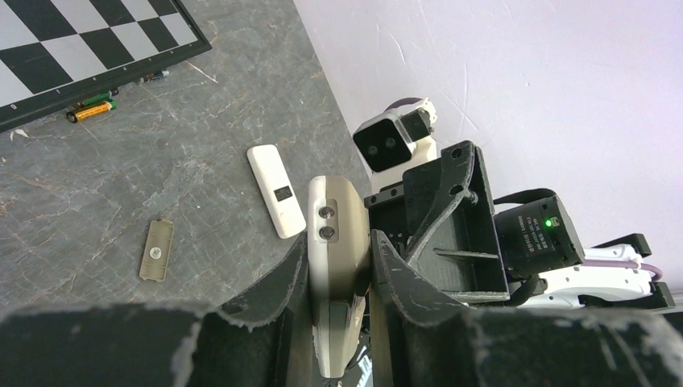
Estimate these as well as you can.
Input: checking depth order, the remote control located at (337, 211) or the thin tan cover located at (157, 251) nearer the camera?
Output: the remote control
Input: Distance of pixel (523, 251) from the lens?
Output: 26.3 cm
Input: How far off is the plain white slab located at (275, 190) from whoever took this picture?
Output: 48.2 cm
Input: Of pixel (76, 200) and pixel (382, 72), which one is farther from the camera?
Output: pixel (382, 72)
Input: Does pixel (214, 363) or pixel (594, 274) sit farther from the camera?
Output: pixel (594, 274)
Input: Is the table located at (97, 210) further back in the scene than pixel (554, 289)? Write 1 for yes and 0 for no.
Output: 0
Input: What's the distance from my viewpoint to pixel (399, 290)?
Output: 8.7 cm
